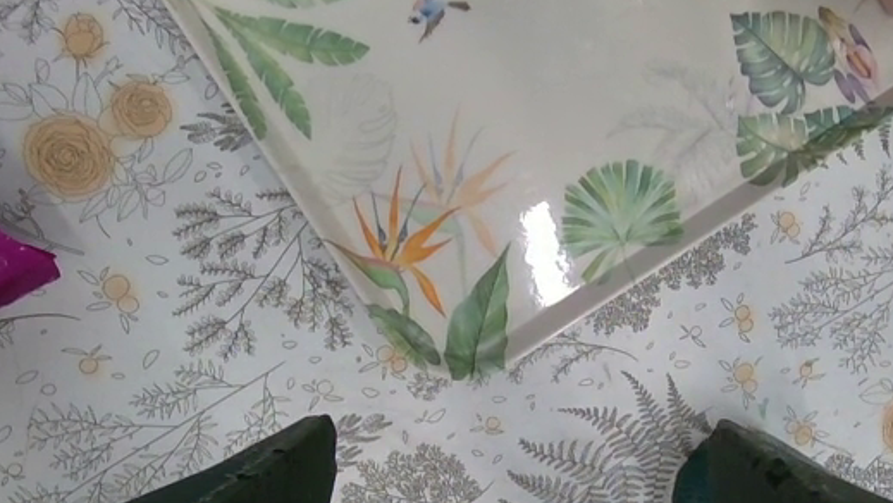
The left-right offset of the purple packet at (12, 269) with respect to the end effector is 0.224 m to the left.
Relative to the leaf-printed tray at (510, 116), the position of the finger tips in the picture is lower.
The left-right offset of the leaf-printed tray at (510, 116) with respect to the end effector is 0.008 m to the left.
